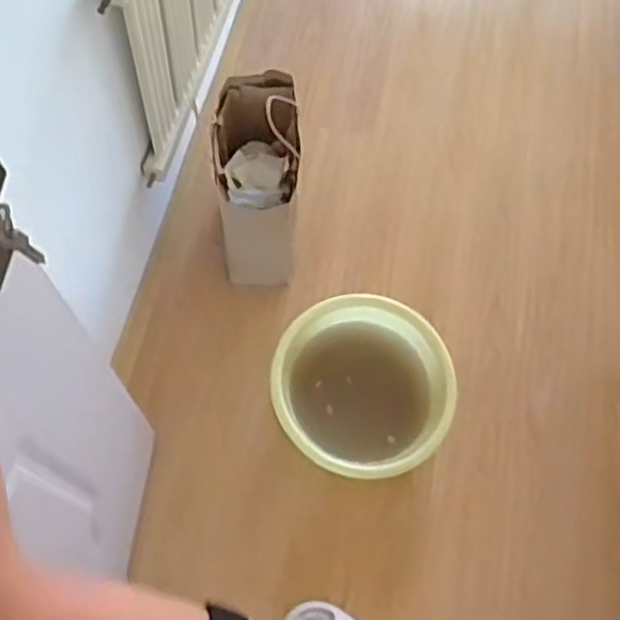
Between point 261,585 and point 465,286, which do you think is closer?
point 261,585

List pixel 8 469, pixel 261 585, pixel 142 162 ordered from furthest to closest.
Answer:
pixel 261 585 → pixel 142 162 → pixel 8 469

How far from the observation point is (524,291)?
5.057 feet

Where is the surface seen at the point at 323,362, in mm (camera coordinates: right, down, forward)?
(23, 94, 1393)

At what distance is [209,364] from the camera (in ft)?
4.765

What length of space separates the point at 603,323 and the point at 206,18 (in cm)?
100.3

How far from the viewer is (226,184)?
126.7 centimetres

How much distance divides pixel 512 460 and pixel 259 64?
1.018m

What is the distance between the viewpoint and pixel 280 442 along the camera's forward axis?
4.643ft

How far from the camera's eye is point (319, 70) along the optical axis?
5.556 ft

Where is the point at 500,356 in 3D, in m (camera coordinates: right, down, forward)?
(0.378, 0.088, 1.502)

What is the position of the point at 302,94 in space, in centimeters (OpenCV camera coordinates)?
(-1.7, -50.4, 166.2)

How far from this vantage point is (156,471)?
1.410 meters

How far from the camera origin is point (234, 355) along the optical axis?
1454 mm

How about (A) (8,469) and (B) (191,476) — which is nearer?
(A) (8,469)

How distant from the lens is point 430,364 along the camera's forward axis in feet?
4.601

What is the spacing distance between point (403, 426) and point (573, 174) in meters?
0.701

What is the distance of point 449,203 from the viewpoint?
1591mm

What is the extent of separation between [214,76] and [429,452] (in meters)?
0.907

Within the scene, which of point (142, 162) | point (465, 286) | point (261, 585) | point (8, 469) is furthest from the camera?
point (465, 286)

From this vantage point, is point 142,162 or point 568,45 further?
point 568,45

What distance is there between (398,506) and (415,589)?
0.134 meters

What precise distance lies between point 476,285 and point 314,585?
2.146 ft
